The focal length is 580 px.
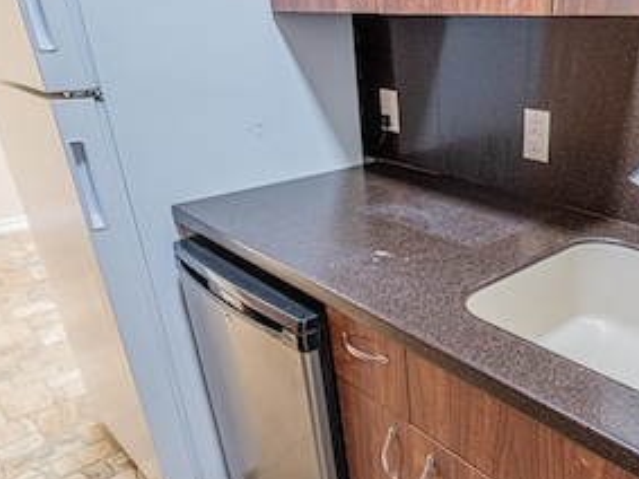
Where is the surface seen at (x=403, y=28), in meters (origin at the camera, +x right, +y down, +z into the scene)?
(0.24, -0.55, 1.57)

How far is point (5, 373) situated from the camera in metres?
2.80

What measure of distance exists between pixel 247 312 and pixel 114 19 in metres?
0.65

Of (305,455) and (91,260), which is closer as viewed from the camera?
(305,455)

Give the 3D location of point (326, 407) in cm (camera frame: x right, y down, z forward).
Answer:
(2, 32, 112)

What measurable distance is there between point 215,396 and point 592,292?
3.32 feet

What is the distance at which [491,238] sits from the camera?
45.1 inches

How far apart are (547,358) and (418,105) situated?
1.02m

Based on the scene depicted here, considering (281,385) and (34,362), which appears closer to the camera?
(281,385)

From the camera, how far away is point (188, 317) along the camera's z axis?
5.25 feet

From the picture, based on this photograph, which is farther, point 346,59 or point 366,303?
point 346,59

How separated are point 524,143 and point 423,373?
72 centimetres

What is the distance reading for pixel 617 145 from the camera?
1.12 meters

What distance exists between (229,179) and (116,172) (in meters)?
0.26

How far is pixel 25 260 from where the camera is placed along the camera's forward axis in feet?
13.1

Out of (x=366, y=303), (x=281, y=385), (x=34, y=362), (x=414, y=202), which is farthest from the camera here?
(x=34, y=362)

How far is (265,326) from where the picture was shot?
116 cm

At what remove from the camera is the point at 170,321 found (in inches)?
63.0

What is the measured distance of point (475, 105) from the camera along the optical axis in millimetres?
1424

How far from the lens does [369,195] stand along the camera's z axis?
150 centimetres

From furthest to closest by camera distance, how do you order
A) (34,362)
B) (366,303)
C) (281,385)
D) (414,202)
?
1. (34,362)
2. (414,202)
3. (281,385)
4. (366,303)

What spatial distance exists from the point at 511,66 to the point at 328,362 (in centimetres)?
79

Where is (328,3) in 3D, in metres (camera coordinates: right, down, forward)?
(0.04, -0.49, 1.30)
